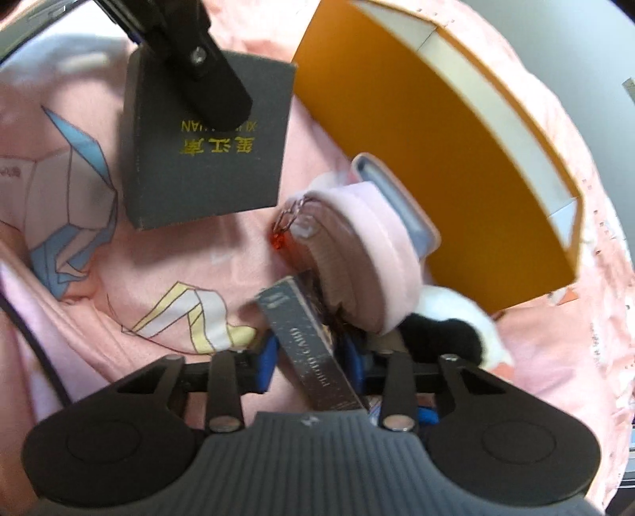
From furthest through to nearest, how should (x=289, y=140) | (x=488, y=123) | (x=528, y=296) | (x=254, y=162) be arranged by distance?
(x=488, y=123)
(x=289, y=140)
(x=528, y=296)
(x=254, y=162)

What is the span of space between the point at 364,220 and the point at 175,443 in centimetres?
10.6

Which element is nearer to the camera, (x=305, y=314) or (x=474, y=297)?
(x=305, y=314)

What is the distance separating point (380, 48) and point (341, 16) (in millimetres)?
48

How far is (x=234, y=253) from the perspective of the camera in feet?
0.550

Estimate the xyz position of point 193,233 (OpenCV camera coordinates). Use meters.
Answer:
(-0.065, -0.018, 0.152)

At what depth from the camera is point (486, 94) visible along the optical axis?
27.9 cm

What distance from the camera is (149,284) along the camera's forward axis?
0.137m

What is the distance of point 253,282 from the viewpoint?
0.170m

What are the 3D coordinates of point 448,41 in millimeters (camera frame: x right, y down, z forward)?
(177, -295, 274)

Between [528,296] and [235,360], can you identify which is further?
[528,296]

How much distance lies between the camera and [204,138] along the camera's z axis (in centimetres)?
10.2

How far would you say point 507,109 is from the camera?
0.878ft

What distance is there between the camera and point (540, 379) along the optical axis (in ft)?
0.503

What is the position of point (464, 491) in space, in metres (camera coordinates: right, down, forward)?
(0.024, 0.036, 0.033)

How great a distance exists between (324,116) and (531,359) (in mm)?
264

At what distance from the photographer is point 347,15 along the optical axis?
6.58 inches

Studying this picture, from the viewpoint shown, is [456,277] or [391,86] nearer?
[391,86]

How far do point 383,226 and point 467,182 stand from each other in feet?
0.313

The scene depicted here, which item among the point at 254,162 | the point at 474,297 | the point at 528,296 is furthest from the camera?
the point at 474,297

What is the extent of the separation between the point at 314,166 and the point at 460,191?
0.398 feet

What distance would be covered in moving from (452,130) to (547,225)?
0.283 ft

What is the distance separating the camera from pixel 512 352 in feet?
0.586
